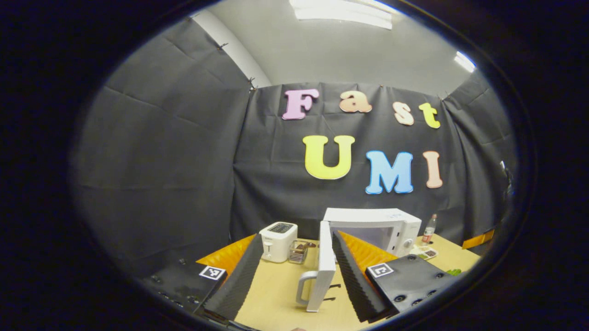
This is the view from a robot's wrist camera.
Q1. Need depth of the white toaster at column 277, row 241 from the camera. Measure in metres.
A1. Looks like 0.55 m.

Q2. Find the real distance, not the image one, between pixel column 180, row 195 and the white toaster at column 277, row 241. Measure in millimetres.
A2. approx 574 mm

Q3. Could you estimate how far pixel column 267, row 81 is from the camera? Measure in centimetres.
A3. Roughly 253 cm.

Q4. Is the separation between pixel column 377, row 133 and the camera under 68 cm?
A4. No

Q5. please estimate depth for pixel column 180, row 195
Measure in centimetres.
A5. That's 60 cm.

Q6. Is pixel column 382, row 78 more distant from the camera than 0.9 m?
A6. Yes

